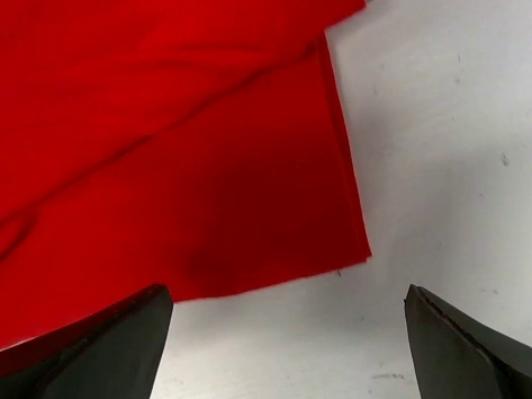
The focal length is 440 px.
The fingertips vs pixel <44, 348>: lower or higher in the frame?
Higher.
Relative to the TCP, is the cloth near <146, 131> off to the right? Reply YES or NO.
NO.
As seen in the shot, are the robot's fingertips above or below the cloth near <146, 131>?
Below.
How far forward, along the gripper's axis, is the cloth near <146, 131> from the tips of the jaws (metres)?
0.042
